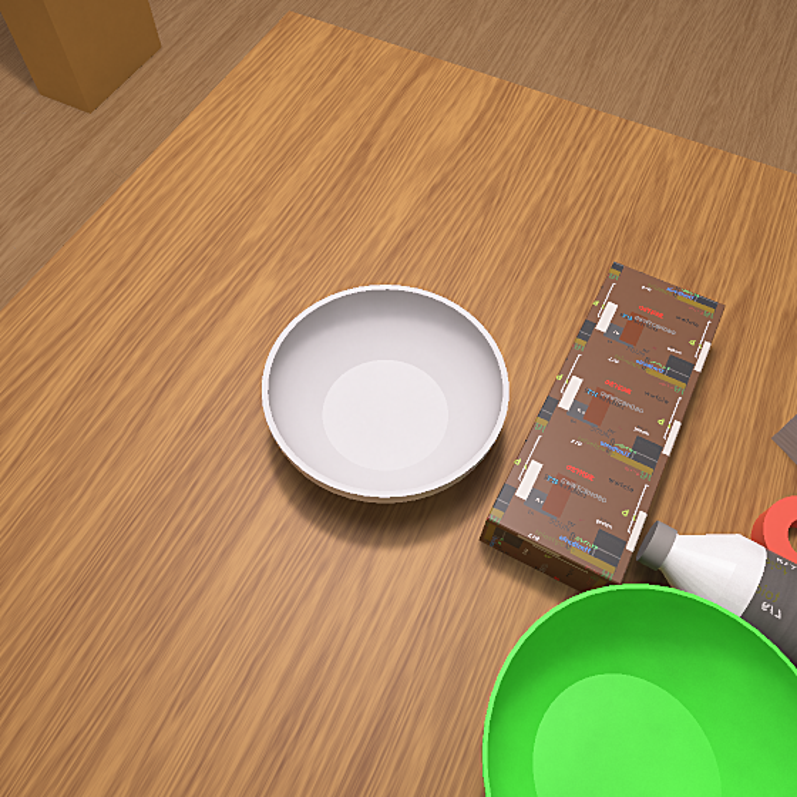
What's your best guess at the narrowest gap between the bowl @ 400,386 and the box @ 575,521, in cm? 2
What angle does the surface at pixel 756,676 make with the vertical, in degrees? 23
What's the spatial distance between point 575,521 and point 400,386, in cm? 17
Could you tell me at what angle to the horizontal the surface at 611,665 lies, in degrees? 46
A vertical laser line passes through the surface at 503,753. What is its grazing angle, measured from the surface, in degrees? 32
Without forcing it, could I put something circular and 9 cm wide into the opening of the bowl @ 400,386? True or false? true
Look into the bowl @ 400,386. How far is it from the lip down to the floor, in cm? 5
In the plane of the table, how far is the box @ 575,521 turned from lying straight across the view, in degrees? 62
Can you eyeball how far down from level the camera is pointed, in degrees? 60
